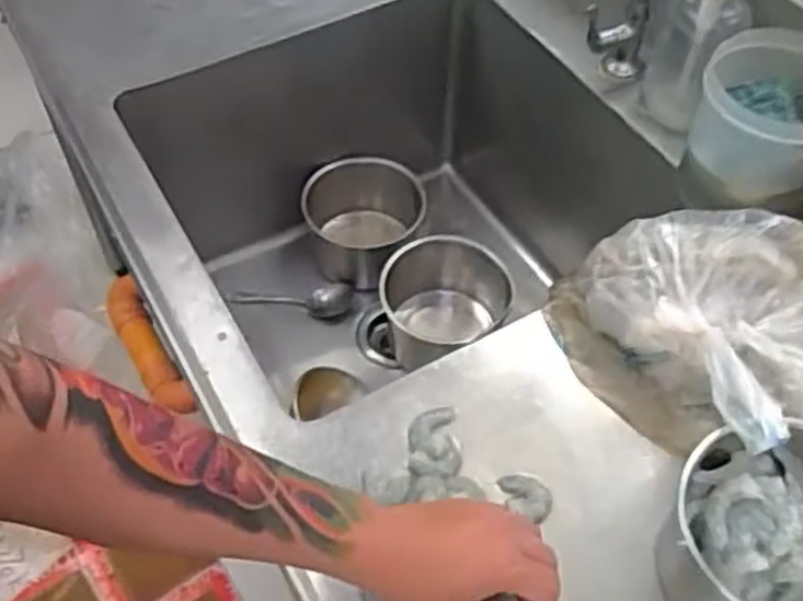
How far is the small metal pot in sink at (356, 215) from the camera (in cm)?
134.5
